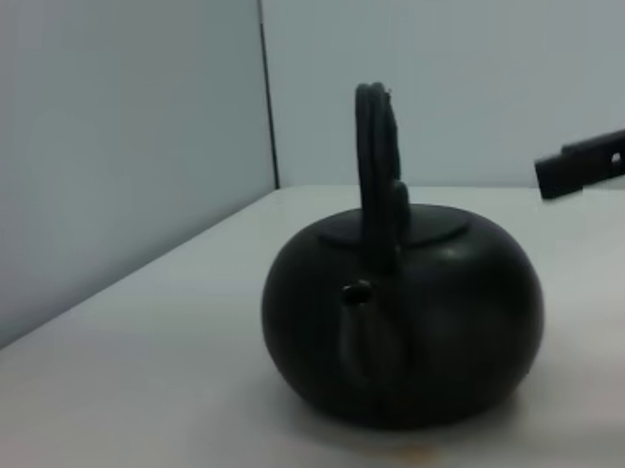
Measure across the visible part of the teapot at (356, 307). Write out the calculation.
Physical size ≈ 11.7 cm
Edge pixels: (280, 373), (468, 212)
Size in the image = sqrt((468 - 280)^2 + (373 - 212)^2) = 248 px
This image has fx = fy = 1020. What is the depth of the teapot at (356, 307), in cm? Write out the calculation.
Distance from the camera = focal length * physical size / size in the image = 1020 * 11.7 / 248 = 48.1 cm
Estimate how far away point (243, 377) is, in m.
0.557
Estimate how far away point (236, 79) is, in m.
0.916
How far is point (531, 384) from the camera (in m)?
0.505
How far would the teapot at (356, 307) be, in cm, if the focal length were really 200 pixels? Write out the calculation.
Distance from the camera = focal length * physical size / size in the image = 200 * 11.7 / 248 = 9.4 cm
